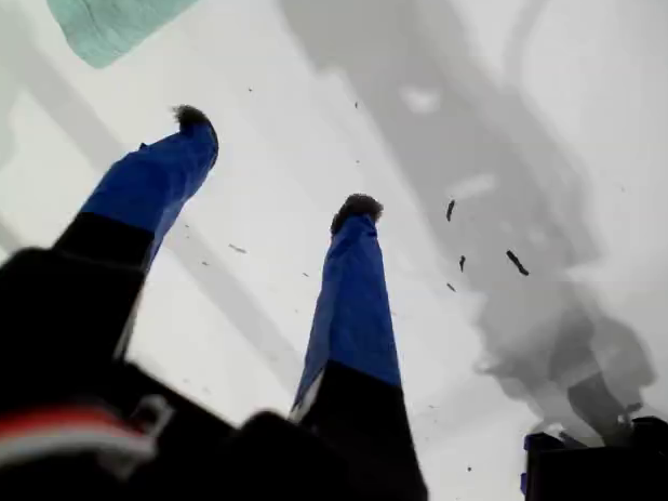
how much deeper in the frame is the spot at (537, 421) than the spot at (520, 194)
Options: 1.0 inches | 1.7 inches | 2.9 inches | 5.0 inches
Answer: 2.9 inches
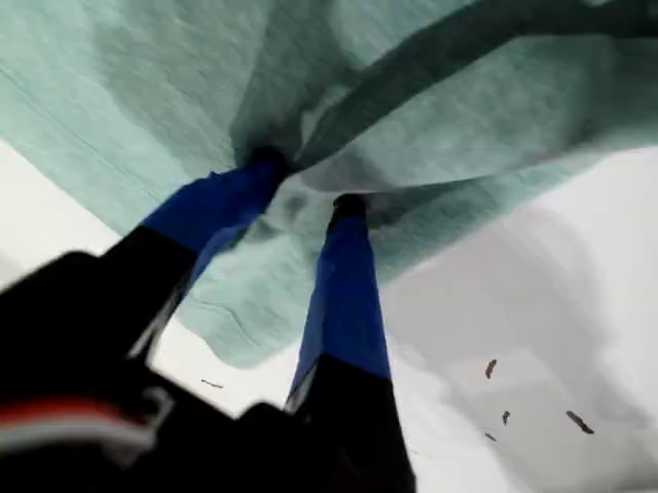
how much deeper in the frame is the spot at (487, 470) than the spot at (49, 232)
Options: 2.6 inches | 0.6 inches | 1.3 inches
Answer: 1.3 inches
